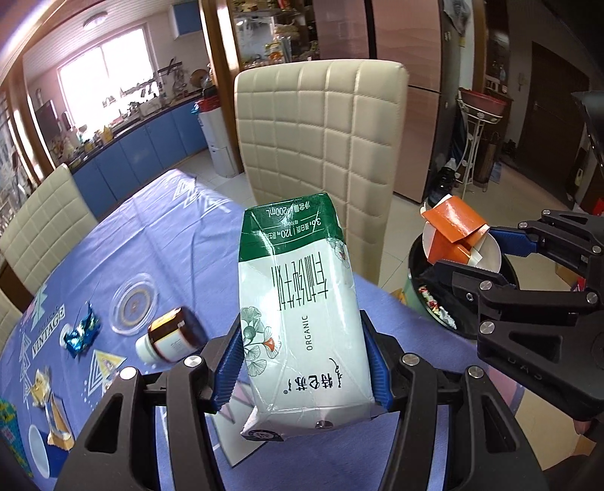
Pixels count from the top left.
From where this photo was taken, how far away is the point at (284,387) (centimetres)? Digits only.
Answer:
8.6
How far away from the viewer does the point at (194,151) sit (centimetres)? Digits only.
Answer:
265.8
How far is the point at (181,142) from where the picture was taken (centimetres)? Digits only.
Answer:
245.0
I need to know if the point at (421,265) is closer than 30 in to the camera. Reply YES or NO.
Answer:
YES.
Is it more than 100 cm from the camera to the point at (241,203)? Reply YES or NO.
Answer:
YES.
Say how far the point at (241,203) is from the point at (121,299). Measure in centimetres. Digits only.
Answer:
156.2
